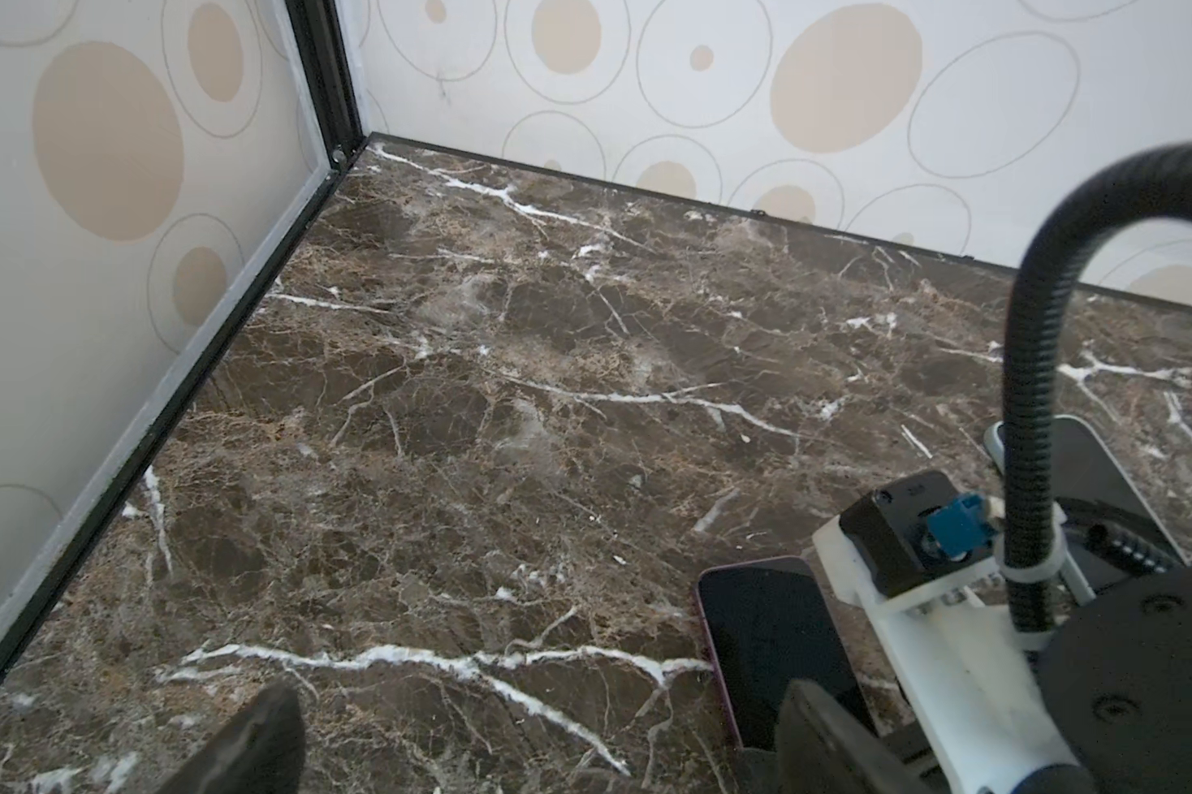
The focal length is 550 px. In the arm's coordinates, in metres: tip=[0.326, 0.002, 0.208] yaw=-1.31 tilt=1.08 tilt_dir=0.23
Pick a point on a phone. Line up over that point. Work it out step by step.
Phone: at (1088, 472)
Where the gripper would land: (507, 784)
Gap right in the picture ≈ 0.373 m
Gap up in the picture ≈ 0.155 m
Picture right, in the arm's axes = (cos(yaw), sin(yaw)) = (cos(-1.31), sin(-1.31)) = (0.258, -0.966)
Picture up, in the arm's axes = (-sin(yaw), cos(yaw)) = (0.966, 0.258)
Move = gap right * picture right + gap up * picture up = 0.373 * (0.258, -0.966) + 0.155 * (0.966, 0.258) = (0.246, -0.320) m
New position = tip + move = (0.326, 0.002) + (0.246, -0.320) = (0.572, -0.318) m
Distance to move = sqrt(0.246^2 + (-0.320)^2) = 0.404 m
Lined up before the move (within 0.02 m)? 0.404 >= 0.02, so no
